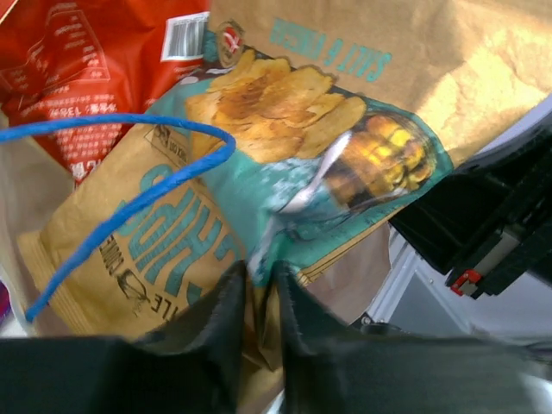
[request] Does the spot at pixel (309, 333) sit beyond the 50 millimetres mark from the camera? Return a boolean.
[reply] true
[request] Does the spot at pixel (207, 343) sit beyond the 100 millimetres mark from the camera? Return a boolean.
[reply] false
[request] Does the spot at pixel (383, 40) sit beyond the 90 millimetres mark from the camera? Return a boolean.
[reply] true
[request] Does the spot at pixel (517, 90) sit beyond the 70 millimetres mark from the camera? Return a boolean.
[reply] true
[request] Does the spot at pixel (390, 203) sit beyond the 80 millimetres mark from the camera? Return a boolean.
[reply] true
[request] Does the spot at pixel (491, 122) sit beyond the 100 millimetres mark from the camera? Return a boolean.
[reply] true
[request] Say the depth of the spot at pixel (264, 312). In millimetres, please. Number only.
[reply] 124
